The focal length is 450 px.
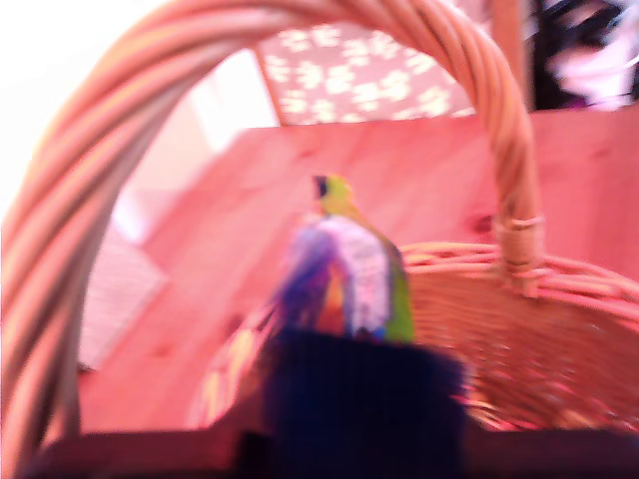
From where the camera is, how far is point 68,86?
18.92 inches

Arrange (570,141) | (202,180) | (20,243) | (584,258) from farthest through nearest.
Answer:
(202,180), (570,141), (584,258), (20,243)

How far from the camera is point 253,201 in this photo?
1.761 feet

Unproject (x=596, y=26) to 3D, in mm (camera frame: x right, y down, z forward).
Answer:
(682, -552, 1141)

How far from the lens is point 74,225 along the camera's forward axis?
0.098 metres

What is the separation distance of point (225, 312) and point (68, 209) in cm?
33.0

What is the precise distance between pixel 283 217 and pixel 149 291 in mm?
159

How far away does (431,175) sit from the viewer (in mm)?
453

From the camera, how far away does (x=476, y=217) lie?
0.390m

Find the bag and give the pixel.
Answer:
(346, 269)

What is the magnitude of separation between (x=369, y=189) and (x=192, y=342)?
23.1 cm

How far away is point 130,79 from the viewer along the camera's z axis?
0.371 ft

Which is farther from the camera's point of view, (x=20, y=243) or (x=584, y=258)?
(x=584, y=258)

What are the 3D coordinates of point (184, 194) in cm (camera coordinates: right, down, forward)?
(-19.2, -6.9, 61.1)

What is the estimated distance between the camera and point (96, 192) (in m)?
0.104

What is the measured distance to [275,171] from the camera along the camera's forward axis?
0.570 meters

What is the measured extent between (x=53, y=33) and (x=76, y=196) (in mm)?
473
